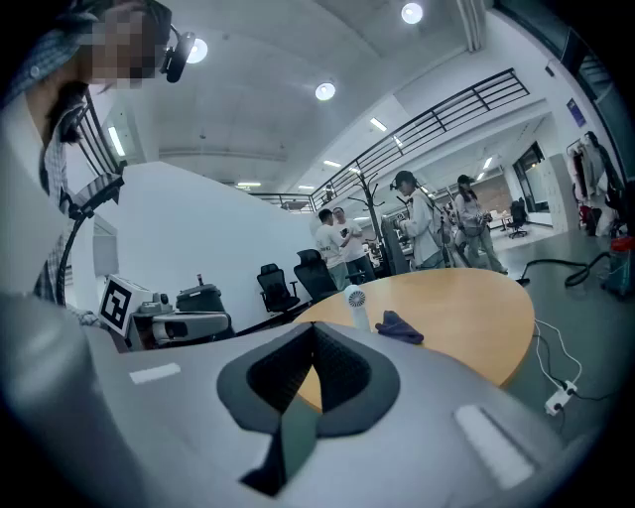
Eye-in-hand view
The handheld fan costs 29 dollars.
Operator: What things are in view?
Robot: A wooden table with a small white device and a dark cloth on it, office chairs, a coat rack, a power strip and several people.
Operator: Work out how much farther the spot at 361,155 lies from the camera than the cloth at 399,326 does.
Robot: 3.28 m
Operator: Does the fan at 356,304 lie beyond 0.2 m of the camera? Return a boolean.
Robot: True
Operator: Between the spot at 254,273 and the spot at 217,156, which is at greater depth?
Robot: The spot at 217,156
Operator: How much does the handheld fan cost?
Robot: The handheld fan costs 29 dollars.
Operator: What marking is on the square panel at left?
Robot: A black and white square code pattern
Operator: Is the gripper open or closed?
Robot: The gripper looks open, with a gap between its jaws.
